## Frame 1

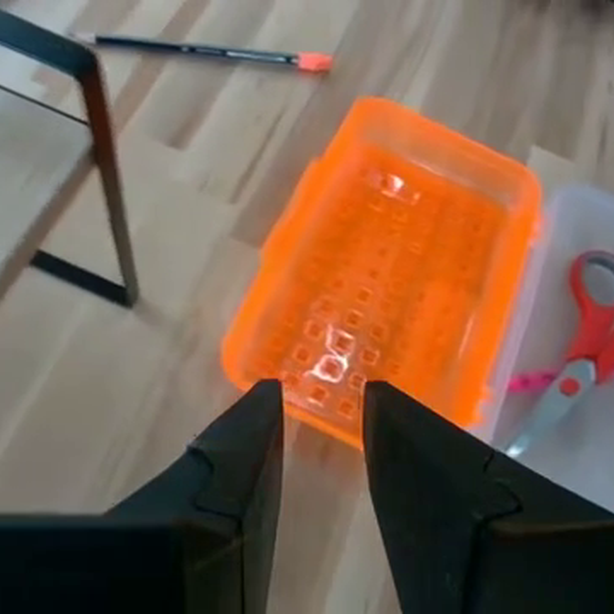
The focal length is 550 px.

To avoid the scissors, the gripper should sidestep left.
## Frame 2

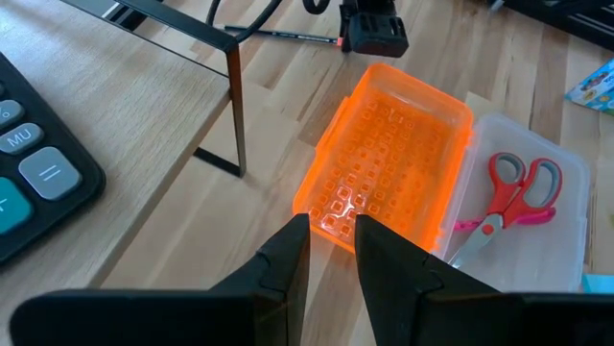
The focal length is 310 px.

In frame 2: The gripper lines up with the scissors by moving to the right.
